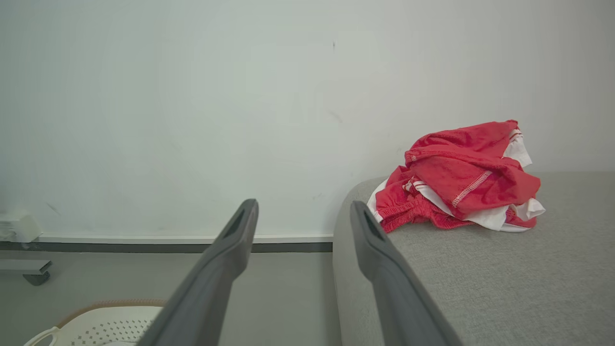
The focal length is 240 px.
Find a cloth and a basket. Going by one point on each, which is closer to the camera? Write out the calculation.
Cloth: at (462, 185), depth ≈ 30.7 cm
Basket: at (112, 322), depth ≈ 46.1 cm
Compare the depths: 30.7 < 46.1
Closer: cloth
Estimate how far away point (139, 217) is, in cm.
71.8
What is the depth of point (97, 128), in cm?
58.4
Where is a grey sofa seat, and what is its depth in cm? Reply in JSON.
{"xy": [520, 286], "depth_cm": 22.9}
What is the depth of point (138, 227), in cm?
73.6
